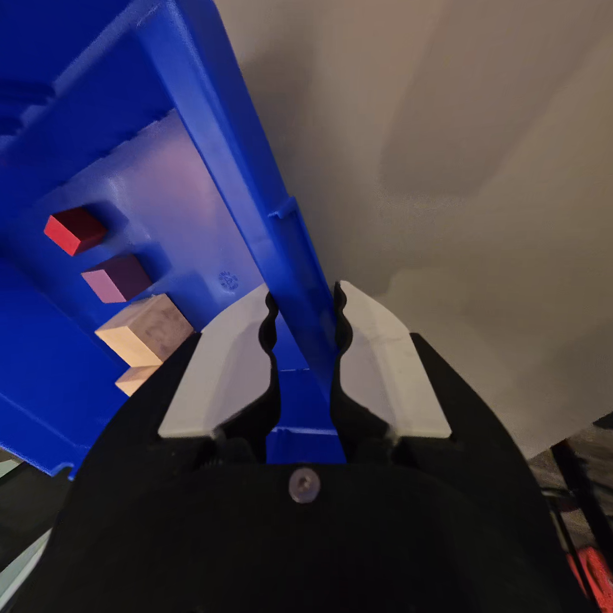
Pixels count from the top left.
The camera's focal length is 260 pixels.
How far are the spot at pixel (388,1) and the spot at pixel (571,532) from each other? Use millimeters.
2632 mm

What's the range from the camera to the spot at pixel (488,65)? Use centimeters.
9.2 cm

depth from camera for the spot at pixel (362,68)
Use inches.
4.0 in

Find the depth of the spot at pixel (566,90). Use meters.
0.090 m

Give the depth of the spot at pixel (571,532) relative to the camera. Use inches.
61.8 in

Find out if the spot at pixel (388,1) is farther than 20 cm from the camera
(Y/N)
N

